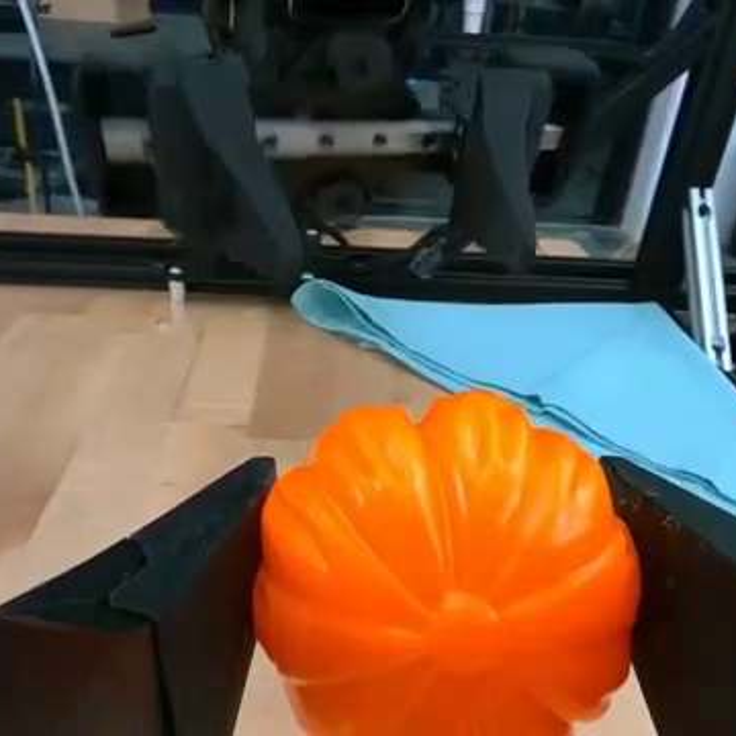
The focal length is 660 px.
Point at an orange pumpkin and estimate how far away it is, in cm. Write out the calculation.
Pixel: (446, 585)
Opposite edges: (262, 564), (636, 564)
Apparent size = 636 - 262 = 374 px
True size ≈ 4.7 cm
Distance = focal length * true size / apparent size = 660 * 4.7 / 374 = 8.3 cm
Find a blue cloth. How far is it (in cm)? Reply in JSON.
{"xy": [610, 377], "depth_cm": 46.2}
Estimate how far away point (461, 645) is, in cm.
7.4
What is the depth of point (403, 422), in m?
0.09
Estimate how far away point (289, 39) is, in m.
0.23
